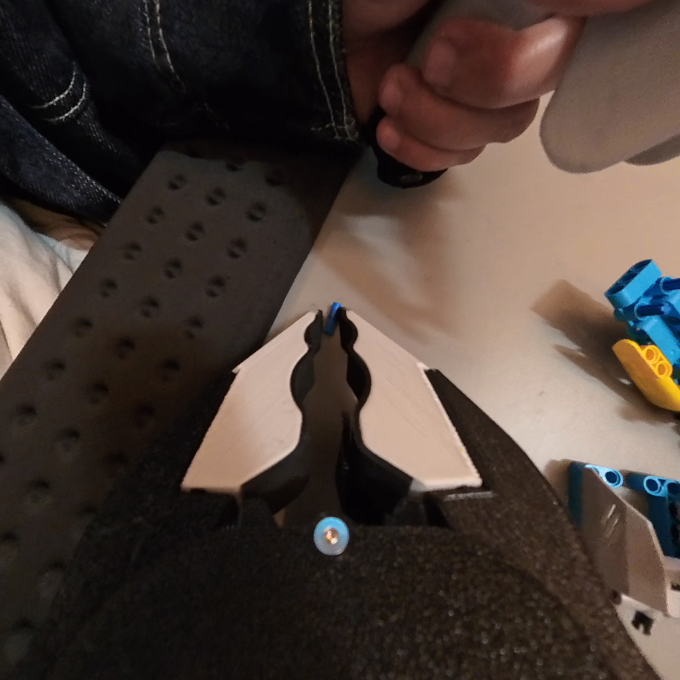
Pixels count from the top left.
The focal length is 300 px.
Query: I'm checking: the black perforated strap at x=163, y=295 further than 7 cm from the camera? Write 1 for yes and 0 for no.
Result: 1
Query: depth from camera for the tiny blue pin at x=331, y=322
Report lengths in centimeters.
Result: Around 15.3 cm
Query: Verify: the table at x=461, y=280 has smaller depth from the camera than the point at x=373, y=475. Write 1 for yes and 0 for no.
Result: 0
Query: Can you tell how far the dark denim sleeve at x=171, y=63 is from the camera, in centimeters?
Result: Around 12.0 cm
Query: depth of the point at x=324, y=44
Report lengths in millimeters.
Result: Around 102 mm
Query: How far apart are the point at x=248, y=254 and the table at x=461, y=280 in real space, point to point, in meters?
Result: Around 0.110 m
